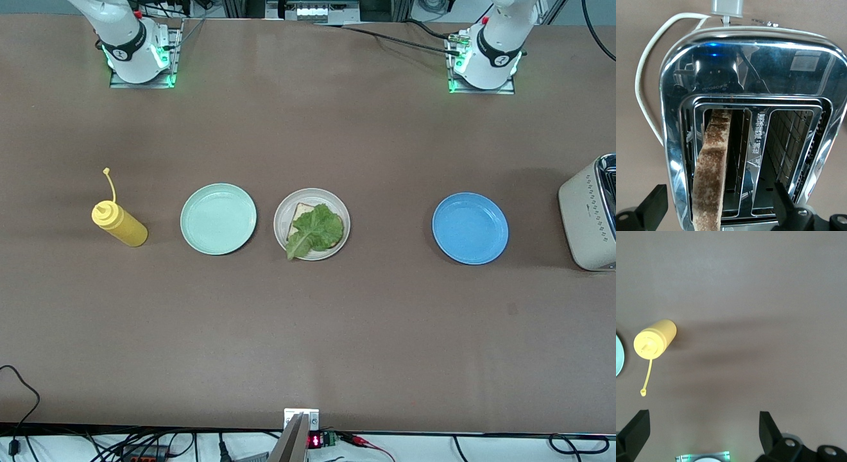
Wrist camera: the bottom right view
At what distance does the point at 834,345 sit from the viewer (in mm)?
591

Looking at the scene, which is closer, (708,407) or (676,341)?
(676,341)

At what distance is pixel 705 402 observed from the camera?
24.04 inches

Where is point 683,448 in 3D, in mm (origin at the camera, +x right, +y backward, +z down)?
(-175, -658, 369)

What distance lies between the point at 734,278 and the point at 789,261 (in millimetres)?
153

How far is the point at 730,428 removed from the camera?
0.649m

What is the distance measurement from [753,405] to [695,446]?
261 millimetres

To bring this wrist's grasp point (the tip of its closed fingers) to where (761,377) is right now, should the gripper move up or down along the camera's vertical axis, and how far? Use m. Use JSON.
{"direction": "down", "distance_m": 0.039}

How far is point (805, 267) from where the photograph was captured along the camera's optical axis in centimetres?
51.6

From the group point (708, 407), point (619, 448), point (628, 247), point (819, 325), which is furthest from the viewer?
point (708, 407)

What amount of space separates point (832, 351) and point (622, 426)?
0.738m

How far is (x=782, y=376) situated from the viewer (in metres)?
0.607

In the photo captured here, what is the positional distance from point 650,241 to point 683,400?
1.540ft

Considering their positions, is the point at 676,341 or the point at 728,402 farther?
the point at 728,402

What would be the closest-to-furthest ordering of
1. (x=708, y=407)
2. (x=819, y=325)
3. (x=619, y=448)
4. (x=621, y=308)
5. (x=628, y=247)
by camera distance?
(x=619, y=448)
(x=628, y=247)
(x=621, y=308)
(x=819, y=325)
(x=708, y=407)

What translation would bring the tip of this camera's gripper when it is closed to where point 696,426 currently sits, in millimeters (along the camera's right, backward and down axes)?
(-99, -472, 215)

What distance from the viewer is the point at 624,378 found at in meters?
0.562

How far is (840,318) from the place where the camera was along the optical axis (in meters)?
0.568

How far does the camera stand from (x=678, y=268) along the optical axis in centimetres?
48.6

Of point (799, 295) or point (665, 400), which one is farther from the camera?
point (665, 400)

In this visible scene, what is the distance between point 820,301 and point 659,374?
0.526 metres

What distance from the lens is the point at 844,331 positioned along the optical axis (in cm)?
58.1

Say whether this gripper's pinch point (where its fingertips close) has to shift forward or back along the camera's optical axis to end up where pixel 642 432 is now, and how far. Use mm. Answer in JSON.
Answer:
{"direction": "back", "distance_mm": 31}

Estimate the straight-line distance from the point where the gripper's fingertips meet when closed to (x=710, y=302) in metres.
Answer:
0.403

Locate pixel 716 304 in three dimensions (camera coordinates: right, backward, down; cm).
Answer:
(-4.3, -52.3, -11.7)

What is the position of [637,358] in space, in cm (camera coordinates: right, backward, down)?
(-28.8, -54.7, 3.6)

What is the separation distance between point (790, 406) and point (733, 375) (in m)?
0.231
